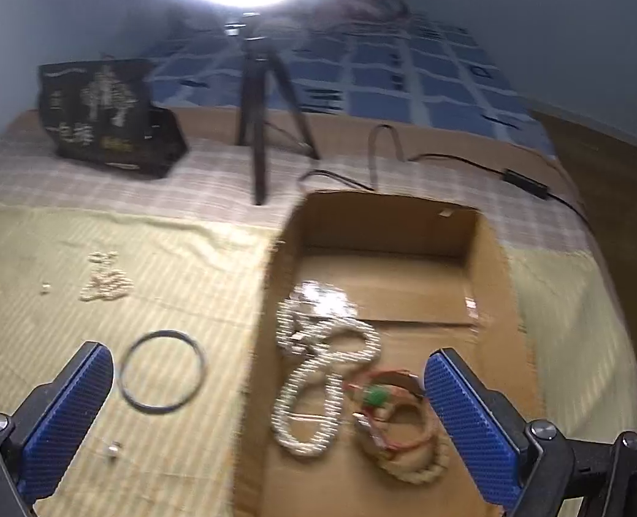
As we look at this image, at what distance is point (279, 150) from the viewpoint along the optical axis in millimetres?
474

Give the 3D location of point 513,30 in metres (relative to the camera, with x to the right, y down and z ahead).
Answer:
(0.877, -0.939, 1.236)

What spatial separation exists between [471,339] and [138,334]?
0.896ft

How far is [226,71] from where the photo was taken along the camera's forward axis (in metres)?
0.695

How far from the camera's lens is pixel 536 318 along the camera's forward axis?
0.991 ft

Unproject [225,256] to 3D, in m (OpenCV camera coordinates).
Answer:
(-0.086, -0.002, 0.340)

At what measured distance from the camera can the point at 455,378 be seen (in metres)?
0.097

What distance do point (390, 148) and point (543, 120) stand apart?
141.1cm

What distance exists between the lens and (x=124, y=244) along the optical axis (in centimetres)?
34.5

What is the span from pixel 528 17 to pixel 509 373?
163.3 centimetres

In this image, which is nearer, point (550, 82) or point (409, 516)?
point (409, 516)

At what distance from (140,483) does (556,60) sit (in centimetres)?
191.9

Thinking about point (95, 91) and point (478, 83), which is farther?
point (478, 83)

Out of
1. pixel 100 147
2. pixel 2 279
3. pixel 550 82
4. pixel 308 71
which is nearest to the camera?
pixel 2 279

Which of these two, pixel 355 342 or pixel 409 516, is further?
pixel 355 342

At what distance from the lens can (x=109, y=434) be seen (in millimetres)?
220

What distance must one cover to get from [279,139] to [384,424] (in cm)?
38.5

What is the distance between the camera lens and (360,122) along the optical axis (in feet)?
1.754

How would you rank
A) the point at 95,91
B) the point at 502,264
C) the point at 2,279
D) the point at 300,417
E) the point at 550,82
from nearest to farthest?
the point at 300,417, the point at 502,264, the point at 2,279, the point at 95,91, the point at 550,82

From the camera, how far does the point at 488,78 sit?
0.800 metres

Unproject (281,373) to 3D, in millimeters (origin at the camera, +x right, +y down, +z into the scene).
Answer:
(-24, 81, 257)

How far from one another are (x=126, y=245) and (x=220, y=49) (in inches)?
28.13

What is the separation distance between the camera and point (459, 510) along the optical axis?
7.71 inches
